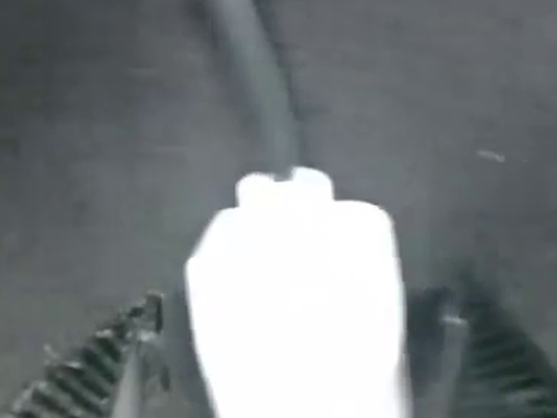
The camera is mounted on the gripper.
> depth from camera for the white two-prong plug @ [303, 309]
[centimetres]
From where the picture was taken, the white two-prong plug @ [303, 309] is about 11.0 centimetres away.
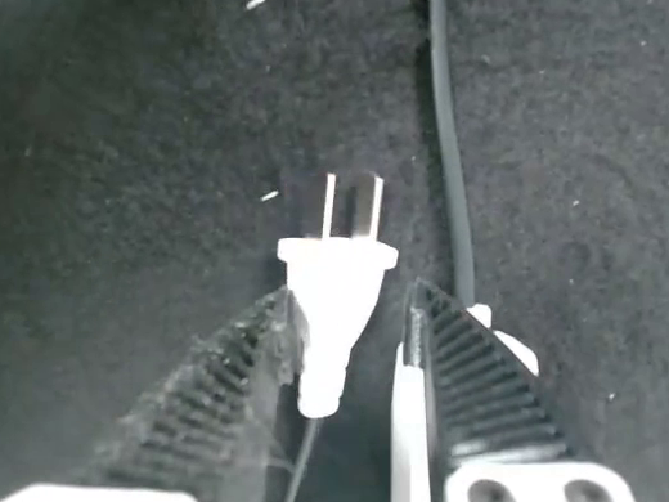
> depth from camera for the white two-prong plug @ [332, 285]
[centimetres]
From where the picture was taken, the white two-prong plug @ [332, 285] is about 11.5 centimetres away.
